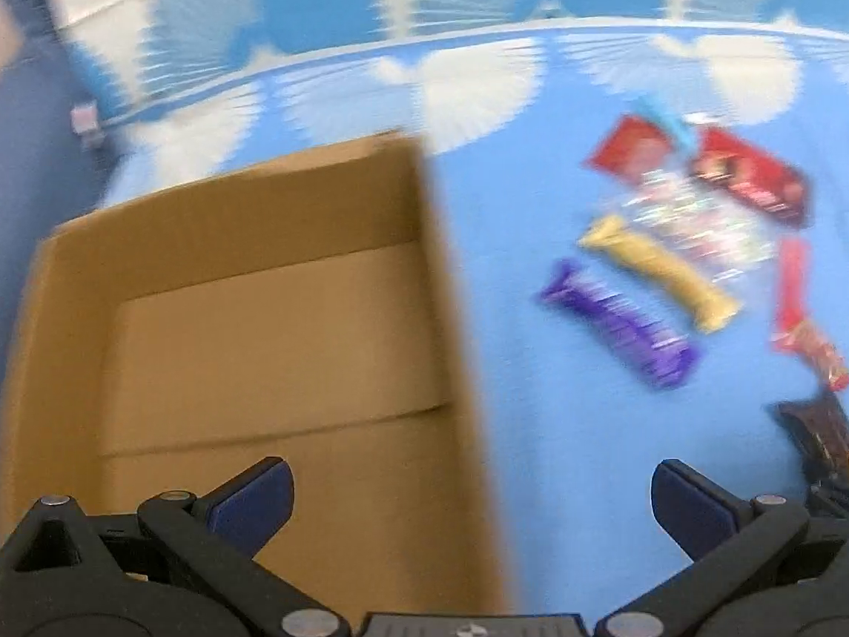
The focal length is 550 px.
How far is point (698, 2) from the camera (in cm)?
49.3
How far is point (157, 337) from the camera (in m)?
0.38
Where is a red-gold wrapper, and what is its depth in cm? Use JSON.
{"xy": [820, 353], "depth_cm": 36.1}
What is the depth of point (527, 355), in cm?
38.4
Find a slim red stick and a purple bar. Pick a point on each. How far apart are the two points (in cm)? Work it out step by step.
Slim red stick: pixel (790, 285), depth ≈ 38.5 cm
Purple bar: pixel (620, 322), depth ≈ 37.9 cm
Difference in the image plane ≈ 15.0 cm
Depth difference = 38.5 - 37.9 = 0.6 cm
Straight-line distance = √(difference in the image plane² + depth difference²) = √(15.0² + 0.6²) = 15.0 cm
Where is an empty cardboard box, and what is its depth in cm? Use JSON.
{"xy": [247, 220], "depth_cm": 34.6}
